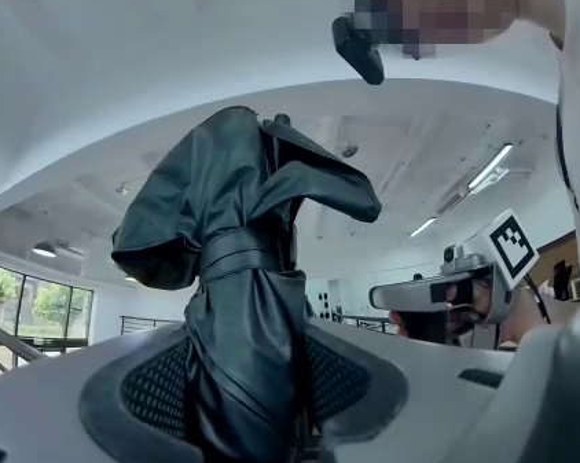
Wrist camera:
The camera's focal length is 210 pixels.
The photo places the point at <252, 73> at a depth of ninety centimetres.
Straight-line distance, the point at <415, 158> to the point at <142, 109>: four hundred thirty-four centimetres.
Measured in 3D, the distance from the point at <139, 121> to the point at <205, 110> is thirty-eight centimetres.
The camera's distance to the point at <422, 138> is greater than its distance to the point at <205, 110> by two hundred thirty-one centimetres.
